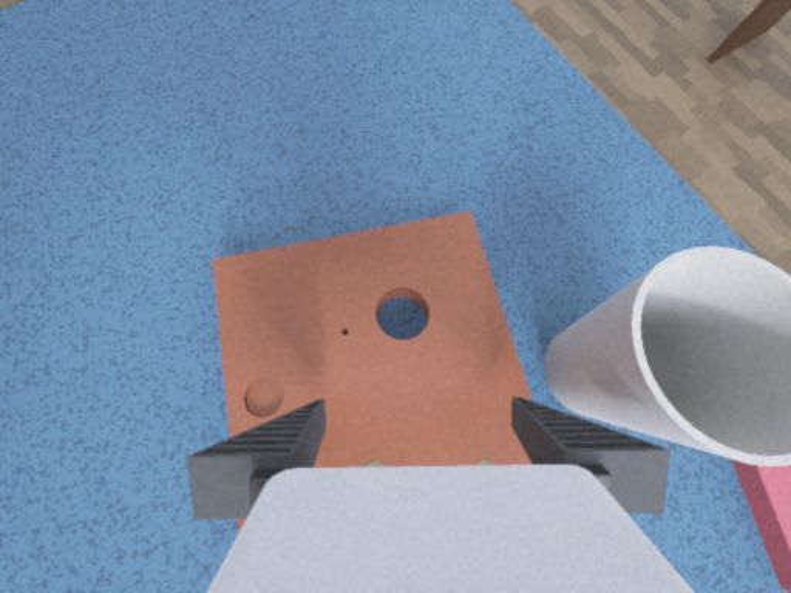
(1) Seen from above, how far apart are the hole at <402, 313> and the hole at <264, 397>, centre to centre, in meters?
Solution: approximately 0.086 meters
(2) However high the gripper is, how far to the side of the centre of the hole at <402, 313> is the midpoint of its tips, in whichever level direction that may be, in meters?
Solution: approximately 0.054 meters
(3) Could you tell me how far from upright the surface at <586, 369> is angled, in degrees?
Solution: approximately 7 deg
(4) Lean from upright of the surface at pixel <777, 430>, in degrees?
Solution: approximately 7 deg
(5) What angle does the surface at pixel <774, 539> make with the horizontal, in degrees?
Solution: approximately 90 deg
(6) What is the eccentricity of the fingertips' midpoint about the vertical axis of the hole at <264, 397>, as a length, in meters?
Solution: approximately 0.079 meters
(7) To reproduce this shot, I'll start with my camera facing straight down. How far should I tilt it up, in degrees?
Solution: approximately 17 deg
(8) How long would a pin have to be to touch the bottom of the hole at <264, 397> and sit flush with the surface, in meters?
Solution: approximately 0.004 meters
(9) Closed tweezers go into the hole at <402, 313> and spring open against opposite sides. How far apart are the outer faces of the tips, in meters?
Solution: approximately 0.031 meters
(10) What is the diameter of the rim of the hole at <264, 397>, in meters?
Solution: approximately 0.020 meters
